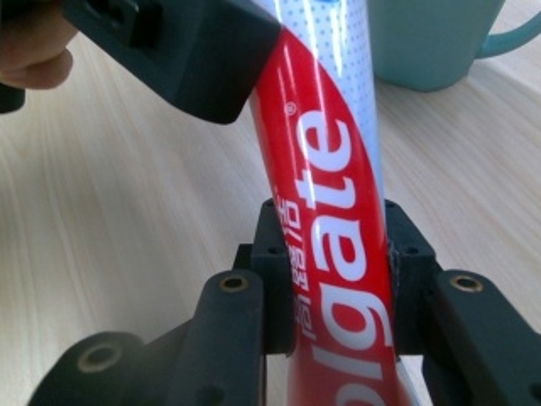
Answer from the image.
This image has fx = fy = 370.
Relative to the camera, is the spot at pixel (300, 359) farther off than the spot at pixel (523, 159)?
=> no
Distance, the spot at pixel (300, 359) to the spot at pixel (289, 183)?
=> ~1.6 inches
How much farther from the viewer is the spot at pixel (164, 329) than the spot at pixel (289, 183)?
=> Looks like 4.3 inches.
Is the camera more than 6.4 inches away from the spot at pixel (386, 112)?
=> yes
Depth order question: does the spot at pixel (360, 126) come after the spot at pixel (36, 215) going away from the camera?
=> no
